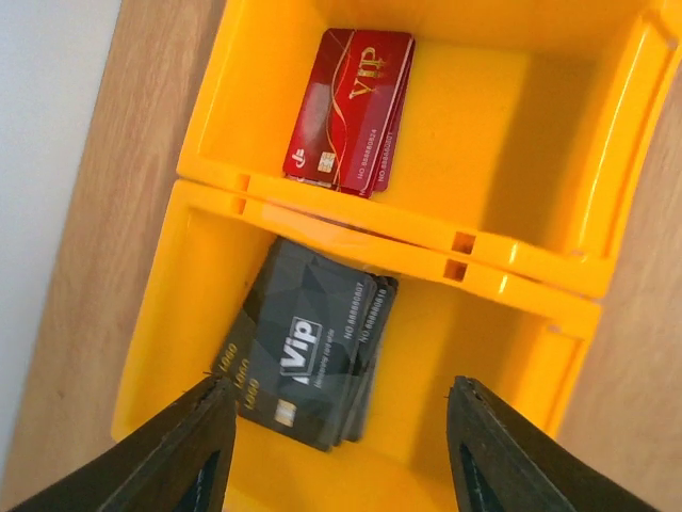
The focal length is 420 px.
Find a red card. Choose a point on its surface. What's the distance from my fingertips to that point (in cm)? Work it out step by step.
Where the fingertips would meet: pixel (340, 400), depth: about 9.5 cm
Red card: pixel (348, 112), depth: about 22.6 cm
Ahead = object depth - fingertip depth = 22.6 - 9.5 = 13.1 cm
Right of the fingertips: about 0.6 cm
Down from the fingertips: about -11.0 cm
Distance = sqrt(ahead^2 + right^2 + down^2) = sqrt(13.1^2 + 0.6^2 + (-11.0)^2) = 17.1 cm
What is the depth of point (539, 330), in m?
0.160
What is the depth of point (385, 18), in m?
0.213
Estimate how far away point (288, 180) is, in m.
0.160
